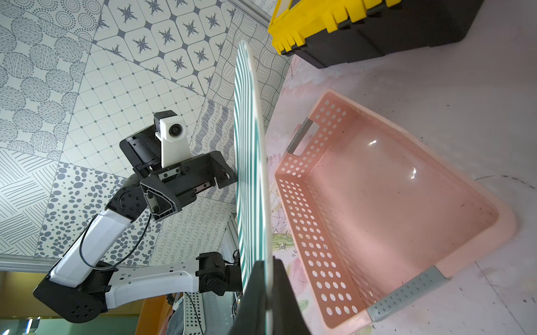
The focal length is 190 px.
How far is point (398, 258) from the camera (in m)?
0.25
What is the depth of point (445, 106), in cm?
25.1
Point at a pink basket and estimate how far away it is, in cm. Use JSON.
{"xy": [392, 220], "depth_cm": 26.7}
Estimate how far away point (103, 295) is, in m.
0.42
